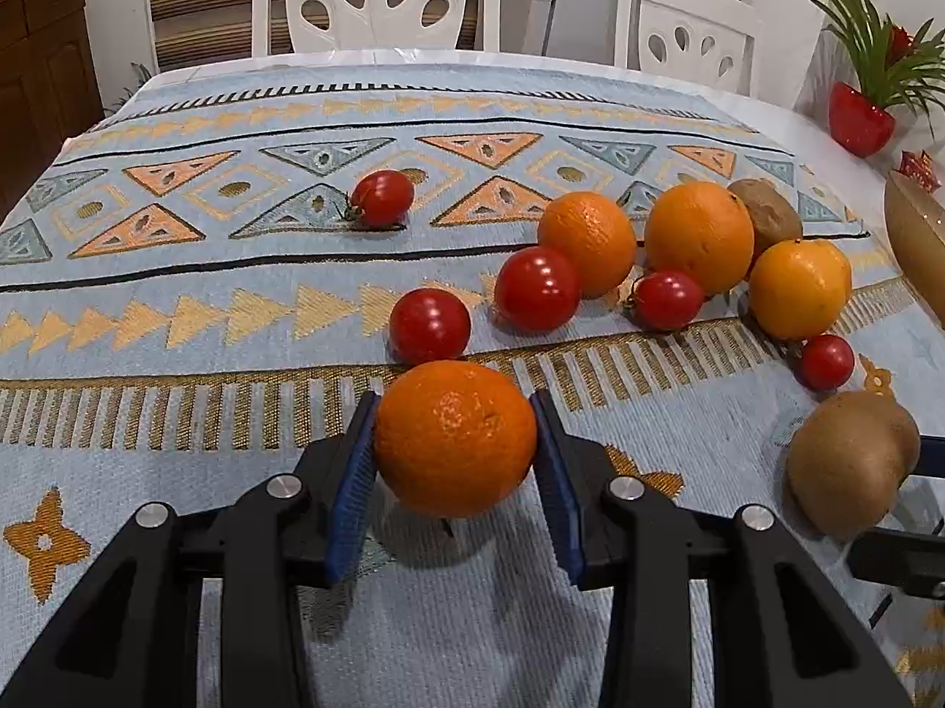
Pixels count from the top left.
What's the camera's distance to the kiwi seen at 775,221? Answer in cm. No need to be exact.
approx. 20 centimeters
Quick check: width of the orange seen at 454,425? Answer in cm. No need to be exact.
approx. 4 centimeters
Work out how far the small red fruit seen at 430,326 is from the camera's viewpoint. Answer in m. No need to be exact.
approx. 0.15 meters
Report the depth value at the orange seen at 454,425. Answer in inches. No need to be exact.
approx. 4 inches
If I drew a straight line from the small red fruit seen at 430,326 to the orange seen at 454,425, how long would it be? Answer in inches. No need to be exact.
approx. 2 inches
